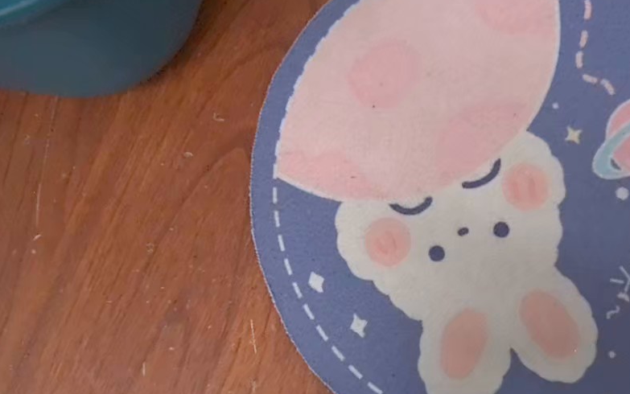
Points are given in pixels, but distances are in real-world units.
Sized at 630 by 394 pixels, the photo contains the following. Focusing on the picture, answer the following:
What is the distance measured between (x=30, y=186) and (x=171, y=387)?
0.084 metres

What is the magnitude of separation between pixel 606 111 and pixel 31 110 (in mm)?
201

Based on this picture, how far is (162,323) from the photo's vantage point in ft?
0.595

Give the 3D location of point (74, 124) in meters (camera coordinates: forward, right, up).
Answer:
(0.206, -0.083, 0.022)

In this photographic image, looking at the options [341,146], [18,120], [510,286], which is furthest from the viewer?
[18,120]

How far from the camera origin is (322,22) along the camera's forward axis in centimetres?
20.3

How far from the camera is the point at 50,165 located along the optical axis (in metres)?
0.203

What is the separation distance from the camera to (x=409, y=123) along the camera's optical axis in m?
0.188

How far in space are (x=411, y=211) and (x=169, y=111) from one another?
9.2cm

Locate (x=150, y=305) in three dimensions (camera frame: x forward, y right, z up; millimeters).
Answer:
(184, -54, -35)

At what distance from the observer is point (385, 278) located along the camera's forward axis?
17.4cm

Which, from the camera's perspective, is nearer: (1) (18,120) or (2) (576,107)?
(2) (576,107)

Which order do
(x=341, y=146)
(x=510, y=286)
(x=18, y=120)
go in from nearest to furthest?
(x=510, y=286) → (x=341, y=146) → (x=18, y=120)

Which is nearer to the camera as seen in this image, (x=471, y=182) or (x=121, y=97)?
(x=471, y=182)

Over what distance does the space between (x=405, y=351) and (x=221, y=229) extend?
0.238 ft

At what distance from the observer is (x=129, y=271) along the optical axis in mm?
188

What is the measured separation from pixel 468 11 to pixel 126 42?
11.4cm

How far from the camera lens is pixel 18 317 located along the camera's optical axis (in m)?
0.188

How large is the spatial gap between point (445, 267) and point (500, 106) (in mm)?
56

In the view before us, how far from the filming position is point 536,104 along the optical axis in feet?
0.605

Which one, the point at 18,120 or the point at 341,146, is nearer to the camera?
the point at 341,146

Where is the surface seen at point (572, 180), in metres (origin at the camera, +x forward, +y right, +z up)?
(0.175, 0.086, 0.005)

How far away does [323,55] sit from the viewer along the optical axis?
20.0 cm
